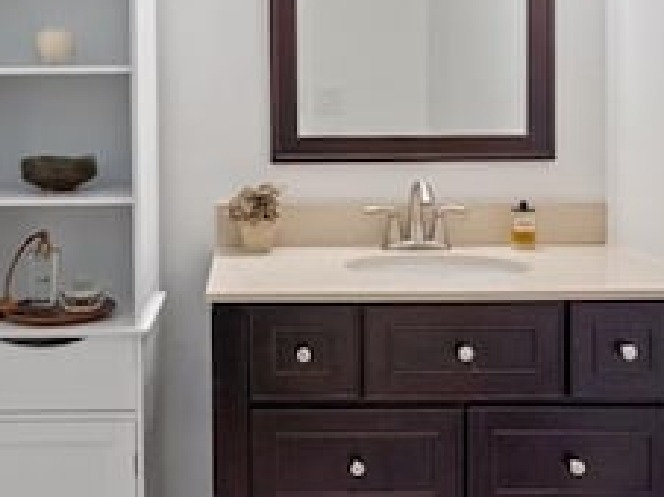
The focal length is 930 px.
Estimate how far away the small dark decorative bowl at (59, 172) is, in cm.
197.0
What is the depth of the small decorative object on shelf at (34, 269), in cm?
208.0
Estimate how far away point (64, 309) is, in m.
1.873
